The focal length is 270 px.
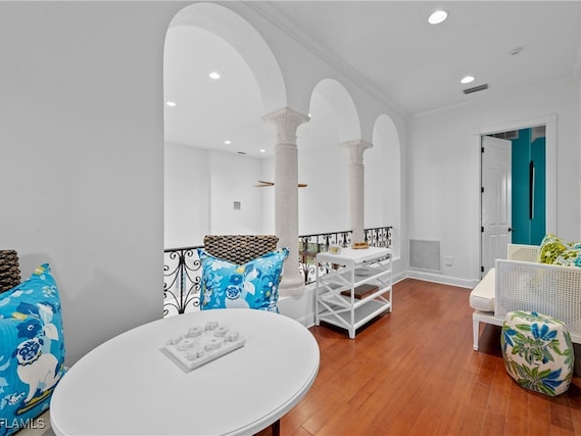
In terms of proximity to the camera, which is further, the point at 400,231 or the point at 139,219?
the point at 400,231

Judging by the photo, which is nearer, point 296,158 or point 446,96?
point 296,158

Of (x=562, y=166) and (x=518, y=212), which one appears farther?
(x=518, y=212)

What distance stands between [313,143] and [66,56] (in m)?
5.65

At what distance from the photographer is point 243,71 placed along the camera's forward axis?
129 inches

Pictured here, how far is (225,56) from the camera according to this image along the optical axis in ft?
9.67

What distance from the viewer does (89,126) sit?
4.88 ft

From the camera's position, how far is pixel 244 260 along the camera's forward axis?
205 centimetres

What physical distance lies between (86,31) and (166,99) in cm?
281

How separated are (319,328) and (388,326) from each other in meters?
0.73

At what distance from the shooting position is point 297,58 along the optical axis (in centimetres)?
264

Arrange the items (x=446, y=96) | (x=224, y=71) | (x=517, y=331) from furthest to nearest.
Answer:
(x=446, y=96), (x=224, y=71), (x=517, y=331)

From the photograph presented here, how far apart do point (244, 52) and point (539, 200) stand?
5.60 metres

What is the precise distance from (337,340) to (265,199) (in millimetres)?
6309

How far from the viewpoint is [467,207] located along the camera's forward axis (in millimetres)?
4145

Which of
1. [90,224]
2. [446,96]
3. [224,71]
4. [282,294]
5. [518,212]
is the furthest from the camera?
[518,212]

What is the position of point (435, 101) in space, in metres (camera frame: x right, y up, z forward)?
(2.26, 1.81, 4.15)

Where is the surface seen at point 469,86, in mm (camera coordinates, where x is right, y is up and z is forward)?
(2459, 1806, 3640)

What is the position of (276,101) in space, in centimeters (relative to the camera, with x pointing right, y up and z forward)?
(-13, 110, 259)

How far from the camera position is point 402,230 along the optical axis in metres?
4.61

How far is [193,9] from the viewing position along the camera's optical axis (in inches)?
79.0

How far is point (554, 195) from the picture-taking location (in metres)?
3.41

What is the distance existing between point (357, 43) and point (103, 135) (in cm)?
251
